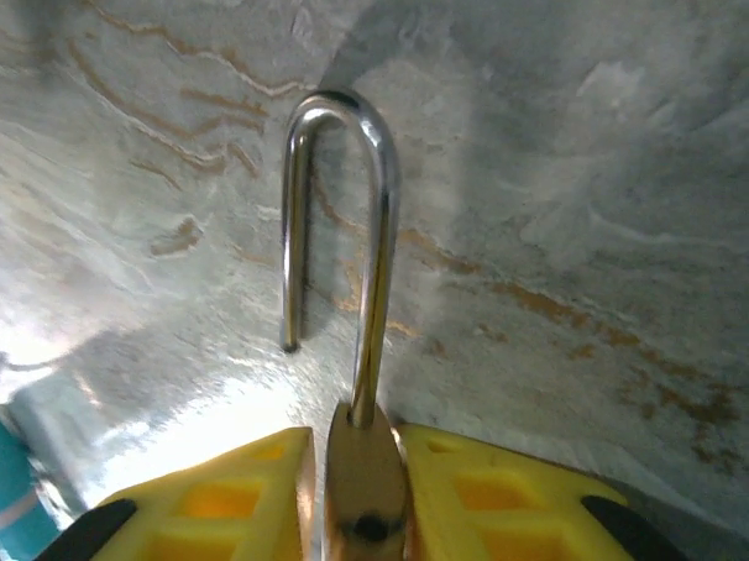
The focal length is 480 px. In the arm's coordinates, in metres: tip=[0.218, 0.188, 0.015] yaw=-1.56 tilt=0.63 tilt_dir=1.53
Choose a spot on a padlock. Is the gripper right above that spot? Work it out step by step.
Padlock: pixel (359, 512)
Spot straight below the gripper: (373, 433)
Gap right in the picture ~ 0.012 m (as if seen from straight overhead; perspective puts the point's pixel left of the landing spot)
Gap up in the picture ~ 0.008 m (as if seen from straight overhead; perspective puts the point's pixel below the landing spot)
Picture right, in the arm's axes = (cos(yaw), sin(yaw)) = (cos(-1.56), sin(-1.56)) = (0.011, -1.000)
Picture up, in the arm's axes = (-sin(yaw), cos(yaw)) = (1.000, 0.011)
Move = gap right * picture right + gap up * picture up = 0.012 * (0.011, -1.000) + 0.008 * (1.000, 0.011) = (0.008, -0.012) m
New position = tip + move = (0.218, 0.188) + (0.008, -0.012) = (0.226, 0.176) m
Length of the move = sqrt(0.008**2 + (-0.012)**2) = 0.014 m
Lined up (within 0.02 m)? 0.014 < 0.02, so yes
